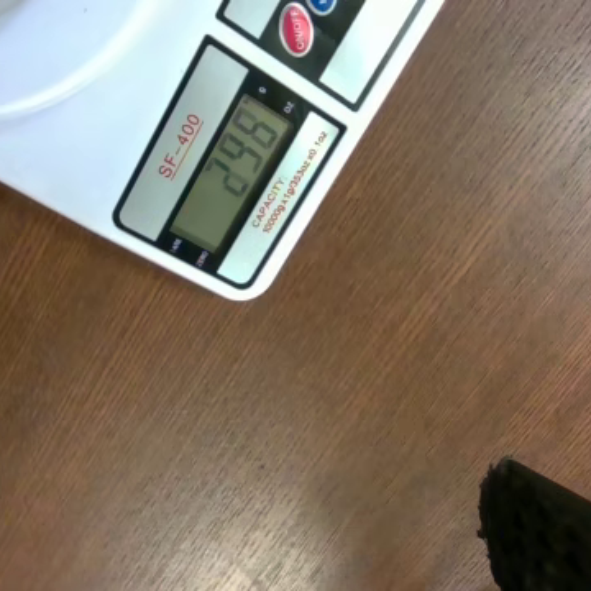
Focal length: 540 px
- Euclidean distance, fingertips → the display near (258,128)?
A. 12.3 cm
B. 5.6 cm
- A
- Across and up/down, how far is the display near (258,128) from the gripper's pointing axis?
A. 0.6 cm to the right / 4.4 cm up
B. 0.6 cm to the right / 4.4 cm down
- A
